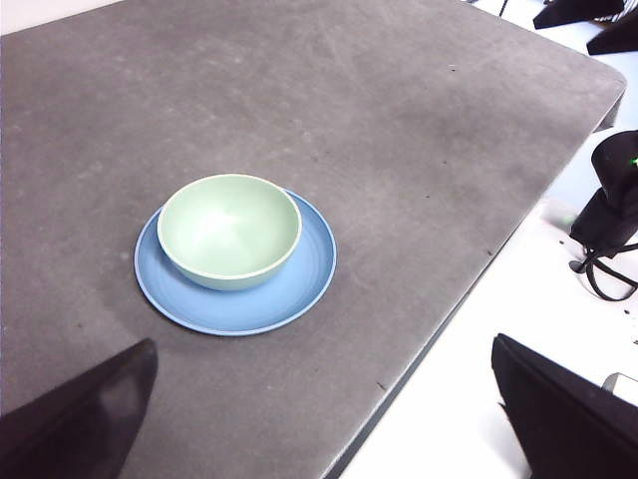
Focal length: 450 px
fingertips to the plate located at (304, 290) (m): 0.34
forward gap from fingertips along the approach axis to the bowl located at (229, 229) (m): 0.37
gripper lateral delta to the bowl located at (229, 229) (m; use signs: + is right): -0.11
